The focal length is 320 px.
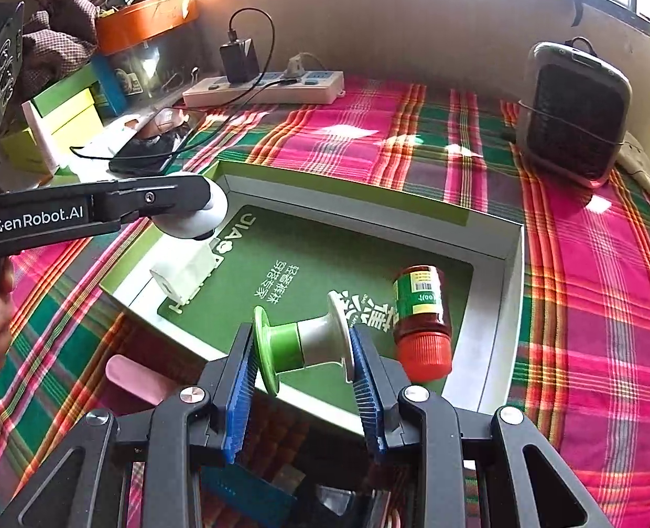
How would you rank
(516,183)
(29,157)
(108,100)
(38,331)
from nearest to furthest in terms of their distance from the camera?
1. (38,331)
2. (516,183)
3. (29,157)
4. (108,100)

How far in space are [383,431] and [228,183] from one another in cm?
25.2

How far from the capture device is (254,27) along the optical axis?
479mm

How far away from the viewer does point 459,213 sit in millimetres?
193

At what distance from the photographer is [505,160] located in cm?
28.7

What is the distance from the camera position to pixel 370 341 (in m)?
0.103

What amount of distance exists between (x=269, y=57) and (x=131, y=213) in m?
0.528

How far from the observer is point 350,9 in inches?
15.75

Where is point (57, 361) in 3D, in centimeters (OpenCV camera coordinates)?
(-20.6, 7.9, 17.9)

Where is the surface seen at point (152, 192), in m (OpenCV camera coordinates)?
(-0.076, -0.031, 0.126)

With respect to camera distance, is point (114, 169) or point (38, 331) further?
point (114, 169)

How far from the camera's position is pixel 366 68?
0.466 meters

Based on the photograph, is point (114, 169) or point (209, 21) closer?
point (114, 169)

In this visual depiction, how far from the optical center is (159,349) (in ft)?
0.605

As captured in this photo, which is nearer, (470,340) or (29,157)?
(470,340)

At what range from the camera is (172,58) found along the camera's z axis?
50.1cm

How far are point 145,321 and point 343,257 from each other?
0.133 meters

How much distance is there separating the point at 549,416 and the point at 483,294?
0.089m

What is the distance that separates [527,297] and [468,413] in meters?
0.149

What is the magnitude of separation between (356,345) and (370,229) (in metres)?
0.146

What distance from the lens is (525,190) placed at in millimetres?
254

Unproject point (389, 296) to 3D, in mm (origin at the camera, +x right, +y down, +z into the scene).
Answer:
(40, 20, 196)

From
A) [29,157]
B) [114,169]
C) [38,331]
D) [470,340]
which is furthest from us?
[29,157]
